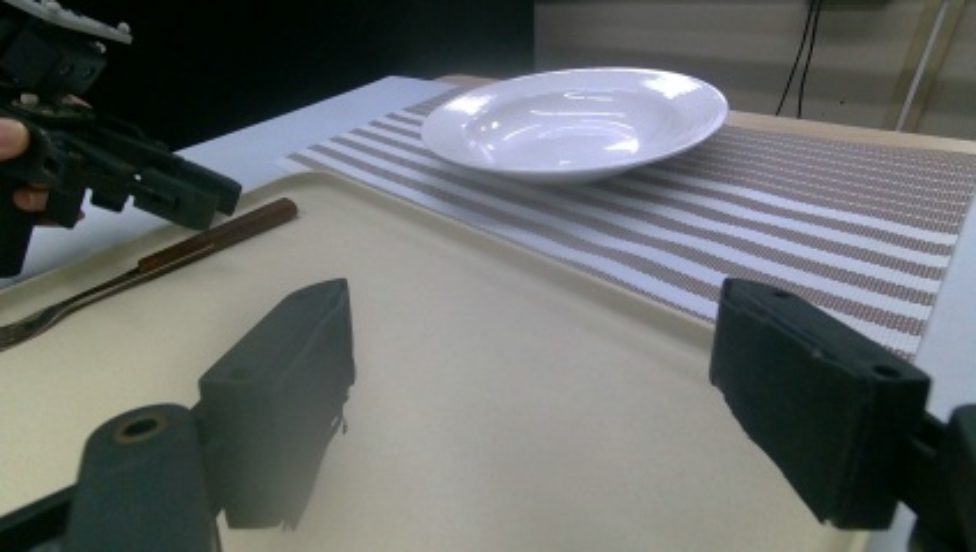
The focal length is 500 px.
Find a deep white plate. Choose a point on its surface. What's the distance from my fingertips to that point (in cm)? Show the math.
Where the fingertips would meet: pixel (526, 304), depth ≈ 11.2 cm
Deep white plate: pixel (565, 127), depth ≈ 40.1 cm
Ahead = object depth - fingertip depth = 40.1 - 11.2 = 28.9 cm
Right of the fingertips ≈ 5.4 cm
Down from the fingertips ≈ -12.5 cm
Distance = √(ahead² + right² + down²) = √(28.9² + 5.4² + (-12.5)²) = 31.9 cm
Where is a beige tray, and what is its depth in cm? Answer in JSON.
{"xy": [546, 438], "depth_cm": 17.4}
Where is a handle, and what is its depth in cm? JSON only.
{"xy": [279, 212], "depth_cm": 33.1}
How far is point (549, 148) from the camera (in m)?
0.373
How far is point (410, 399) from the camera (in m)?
0.197
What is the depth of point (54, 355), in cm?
24.5
